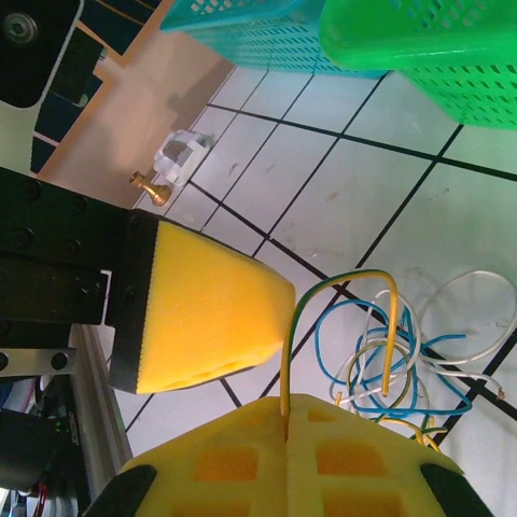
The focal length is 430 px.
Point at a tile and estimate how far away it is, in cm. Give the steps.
Location: (293, 151)
Opposite edges: (246, 217), (308, 131)
Span in pixels = sqrt((308 - 246)^2 + (217 - 131)^2) = 106 px
Actual span ≈ 9.3 cm
Depth = focal length * actual span / span in pixels = 430 * 9.3 / 106 = 37.7 cm
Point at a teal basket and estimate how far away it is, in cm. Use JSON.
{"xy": [271, 35], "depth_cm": 34.6}
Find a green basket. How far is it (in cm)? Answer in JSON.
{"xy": [494, 43], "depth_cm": 13.6}
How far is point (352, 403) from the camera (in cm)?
21.5
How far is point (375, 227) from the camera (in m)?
0.269
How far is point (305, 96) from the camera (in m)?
0.407
